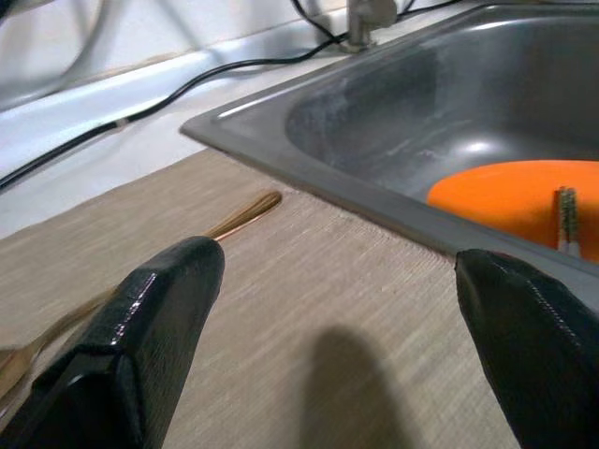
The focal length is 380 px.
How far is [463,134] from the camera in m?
0.560

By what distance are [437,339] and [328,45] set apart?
41.0cm

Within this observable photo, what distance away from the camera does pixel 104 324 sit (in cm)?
6.3

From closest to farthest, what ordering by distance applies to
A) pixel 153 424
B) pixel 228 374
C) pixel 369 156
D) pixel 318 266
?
pixel 153 424 < pixel 228 374 < pixel 318 266 < pixel 369 156

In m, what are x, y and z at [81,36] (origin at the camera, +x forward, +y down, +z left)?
(0.307, -0.160, 0.185)

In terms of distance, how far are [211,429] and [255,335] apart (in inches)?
1.39

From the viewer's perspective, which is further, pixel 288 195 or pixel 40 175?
pixel 40 175

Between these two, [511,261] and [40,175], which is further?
[40,175]

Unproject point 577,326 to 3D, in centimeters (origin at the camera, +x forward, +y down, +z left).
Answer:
(6.2, 1.6, -4.6)

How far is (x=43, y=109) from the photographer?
29.3 centimetres

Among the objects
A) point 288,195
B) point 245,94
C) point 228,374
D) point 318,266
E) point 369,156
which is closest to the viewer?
point 228,374

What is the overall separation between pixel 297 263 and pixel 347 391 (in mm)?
63

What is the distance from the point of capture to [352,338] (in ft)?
0.444

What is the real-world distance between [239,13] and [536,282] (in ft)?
1.349

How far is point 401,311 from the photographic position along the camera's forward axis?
142 mm

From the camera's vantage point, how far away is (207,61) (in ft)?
1.232

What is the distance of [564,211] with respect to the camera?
33.2 cm

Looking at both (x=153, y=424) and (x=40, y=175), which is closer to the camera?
(x=153, y=424)

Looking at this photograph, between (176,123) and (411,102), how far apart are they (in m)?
0.296

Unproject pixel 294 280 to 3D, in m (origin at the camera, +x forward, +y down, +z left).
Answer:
(0.161, 0.022, 0.004)

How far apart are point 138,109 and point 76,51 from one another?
0.209ft

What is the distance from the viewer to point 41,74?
29.7 centimetres

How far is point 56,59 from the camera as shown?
0.987 feet
